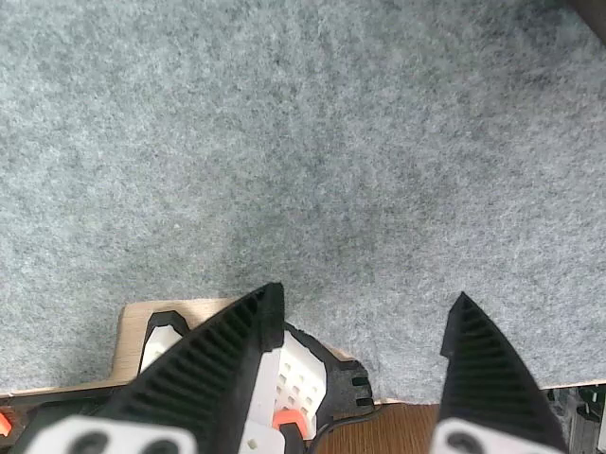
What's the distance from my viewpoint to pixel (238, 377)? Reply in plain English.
I'd say 96 millimeters.
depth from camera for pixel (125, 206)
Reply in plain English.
The depth is 202 millimeters.
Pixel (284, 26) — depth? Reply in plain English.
Estimated at 163 millimeters.
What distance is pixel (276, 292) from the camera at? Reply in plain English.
I'd estimate 127 millimeters.
